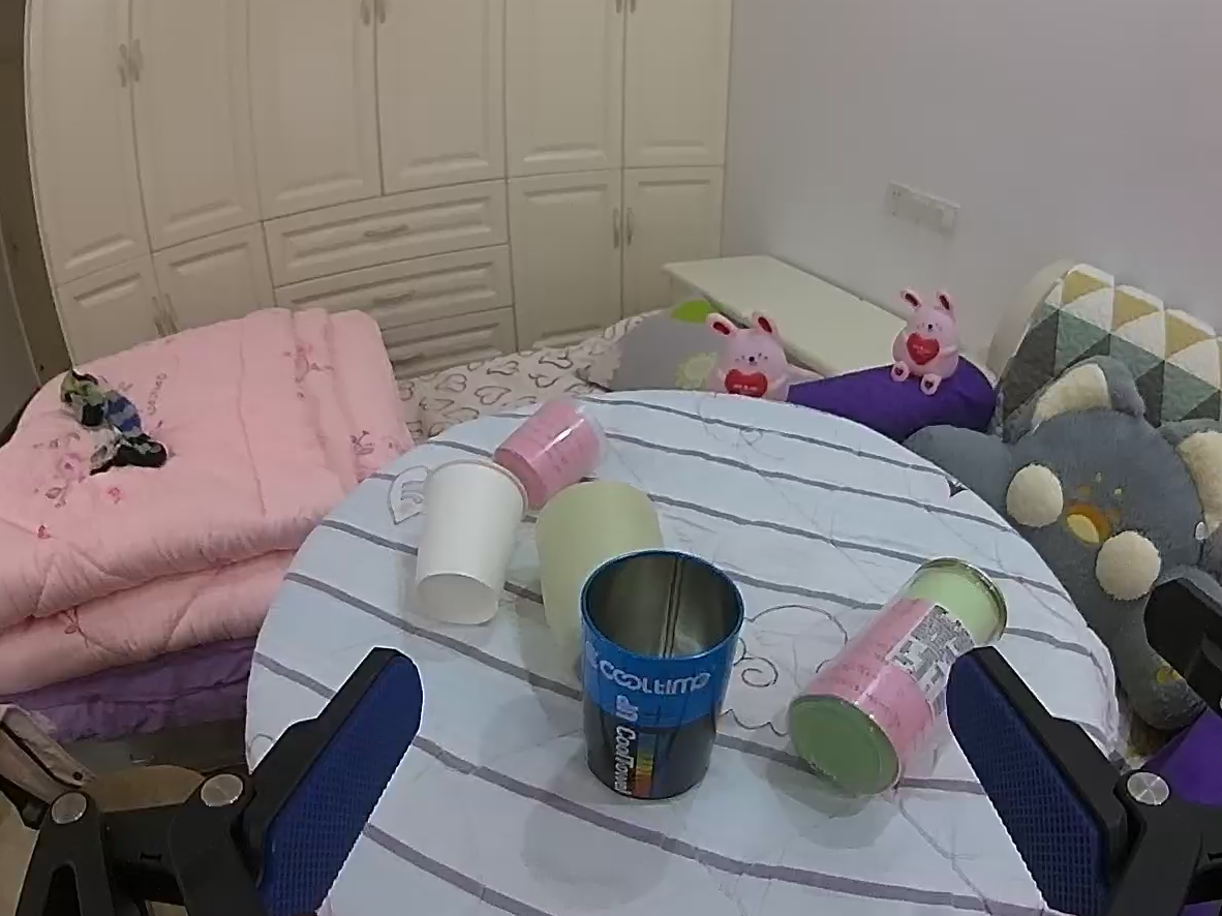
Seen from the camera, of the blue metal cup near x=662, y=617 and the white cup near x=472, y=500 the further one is the white cup.
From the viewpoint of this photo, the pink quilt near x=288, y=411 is 933 mm away.
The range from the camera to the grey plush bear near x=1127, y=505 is 708 mm.
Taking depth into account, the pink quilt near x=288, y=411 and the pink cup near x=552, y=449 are 750 mm apart.
